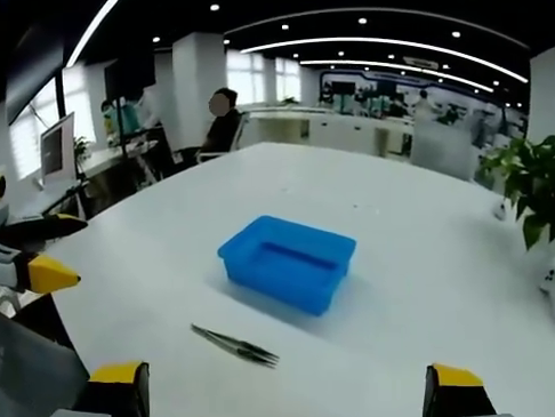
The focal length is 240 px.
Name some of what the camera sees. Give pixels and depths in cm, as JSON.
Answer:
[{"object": "container", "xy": [288, 262], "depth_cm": 37.7}, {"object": "tweezers", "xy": [234, 347], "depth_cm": 24.3}]

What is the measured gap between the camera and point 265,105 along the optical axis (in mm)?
5669

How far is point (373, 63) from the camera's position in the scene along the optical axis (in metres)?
4.789

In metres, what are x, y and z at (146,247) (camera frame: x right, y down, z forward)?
(-0.271, 0.071, 0.443)

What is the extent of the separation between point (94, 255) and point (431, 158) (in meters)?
1.755

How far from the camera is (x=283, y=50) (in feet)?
17.171

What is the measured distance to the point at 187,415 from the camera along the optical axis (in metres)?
0.163

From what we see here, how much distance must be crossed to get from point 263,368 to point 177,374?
0.330 feet

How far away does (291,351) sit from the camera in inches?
9.34

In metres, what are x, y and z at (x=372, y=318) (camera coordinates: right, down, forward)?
(0.124, 0.138, 0.271)

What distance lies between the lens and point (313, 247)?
1.244 ft

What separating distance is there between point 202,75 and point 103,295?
388.4 centimetres

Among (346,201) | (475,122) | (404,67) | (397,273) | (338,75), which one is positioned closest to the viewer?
(397,273)

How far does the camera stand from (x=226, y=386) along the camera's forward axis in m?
0.197

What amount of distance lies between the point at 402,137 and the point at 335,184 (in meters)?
4.189

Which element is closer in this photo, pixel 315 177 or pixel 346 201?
pixel 346 201

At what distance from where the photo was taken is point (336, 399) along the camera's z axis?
0.179 metres

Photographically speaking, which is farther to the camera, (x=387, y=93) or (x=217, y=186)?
(x=387, y=93)
